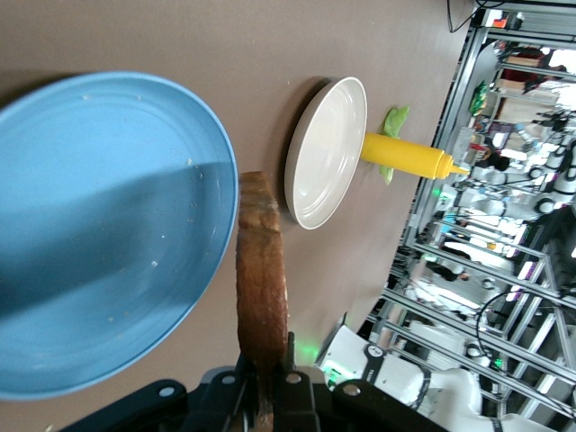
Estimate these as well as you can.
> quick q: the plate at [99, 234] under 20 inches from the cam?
Yes
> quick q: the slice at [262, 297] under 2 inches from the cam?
No
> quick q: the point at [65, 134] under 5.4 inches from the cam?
No
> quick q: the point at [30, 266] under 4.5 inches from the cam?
No
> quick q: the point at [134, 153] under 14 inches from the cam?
Yes
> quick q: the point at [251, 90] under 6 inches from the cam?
No
